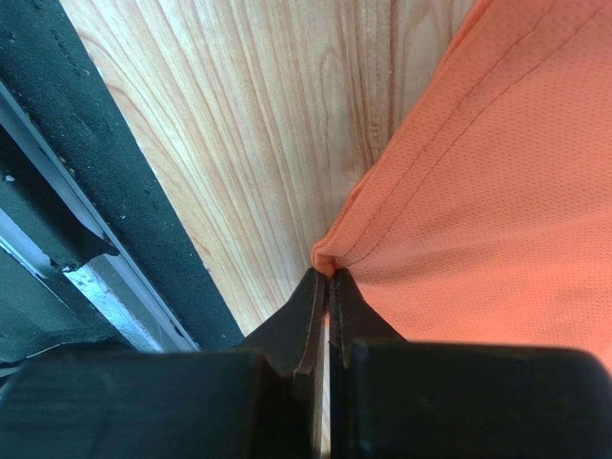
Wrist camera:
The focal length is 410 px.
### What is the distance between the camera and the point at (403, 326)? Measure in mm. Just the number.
165

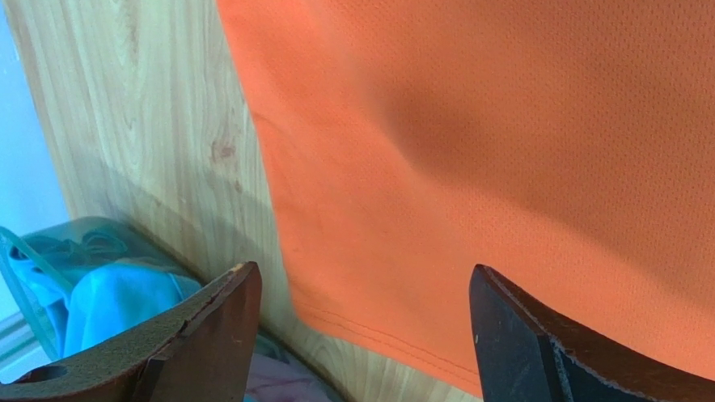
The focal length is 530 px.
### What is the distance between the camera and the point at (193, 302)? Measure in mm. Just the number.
112

